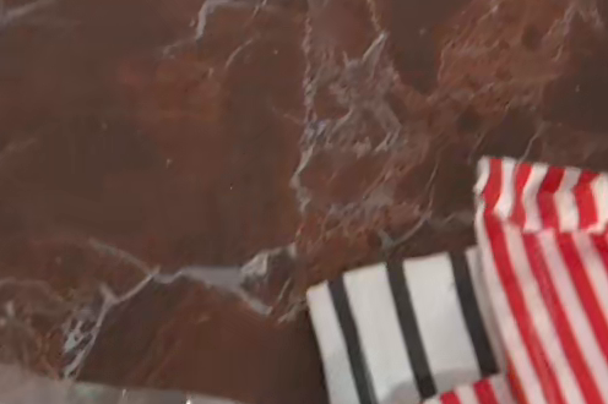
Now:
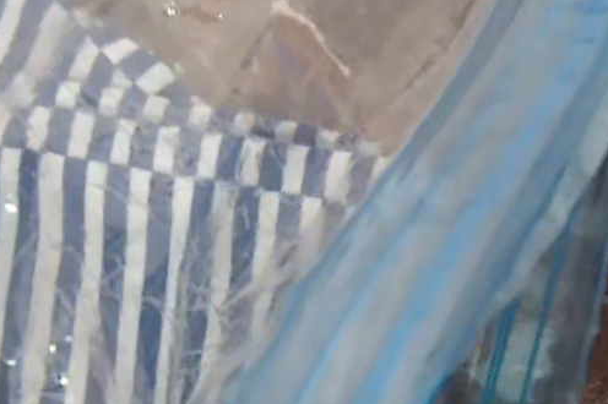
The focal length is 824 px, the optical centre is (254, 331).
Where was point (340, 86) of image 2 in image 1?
out of view
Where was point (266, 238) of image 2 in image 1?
out of view
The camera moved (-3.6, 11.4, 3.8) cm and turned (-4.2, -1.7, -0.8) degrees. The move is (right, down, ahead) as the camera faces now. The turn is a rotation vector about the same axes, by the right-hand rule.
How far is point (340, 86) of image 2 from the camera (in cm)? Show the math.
Same point in image 1: out of view, so can't triangulate
Depth by eye ~ 19.8 cm
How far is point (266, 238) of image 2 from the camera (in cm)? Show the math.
Same point in image 1: out of view, so can't triangulate
Depth by eye ~ 18.6 cm
